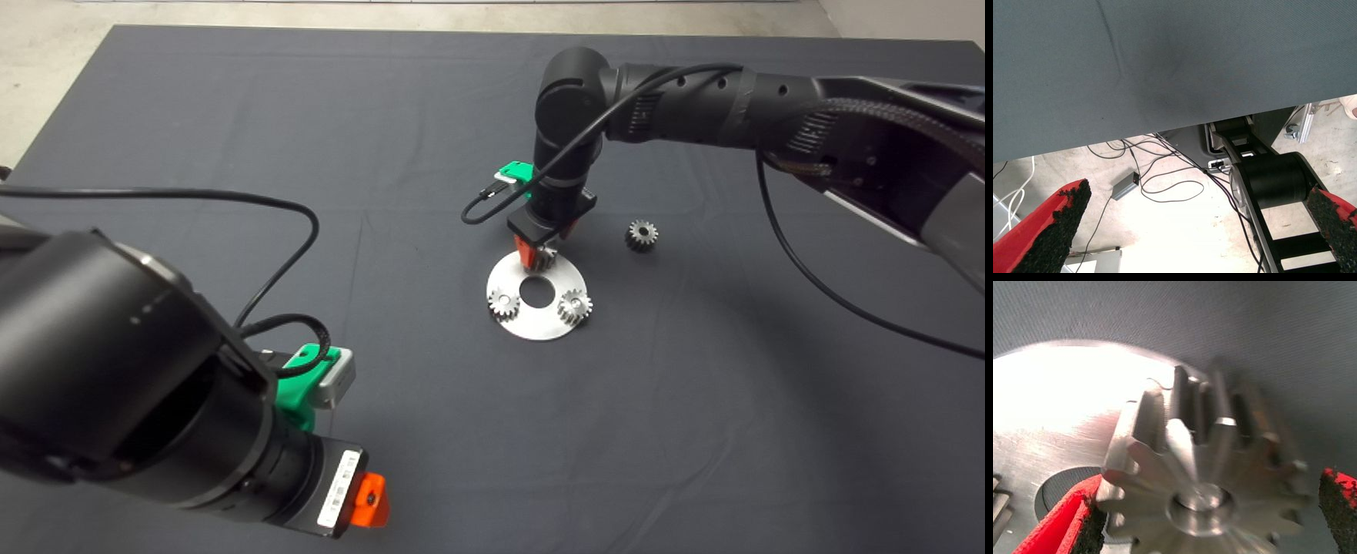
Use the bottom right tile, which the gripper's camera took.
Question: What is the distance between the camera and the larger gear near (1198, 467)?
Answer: 7.5 cm.

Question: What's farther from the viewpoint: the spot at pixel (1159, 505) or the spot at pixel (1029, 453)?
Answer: The spot at pixel (1029, 453).

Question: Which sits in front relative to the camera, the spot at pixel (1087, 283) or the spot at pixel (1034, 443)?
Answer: The spot at pixel (1087, 283).

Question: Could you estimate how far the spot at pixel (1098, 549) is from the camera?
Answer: 8.9 cm.

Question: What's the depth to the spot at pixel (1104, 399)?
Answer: 10.2 cm.

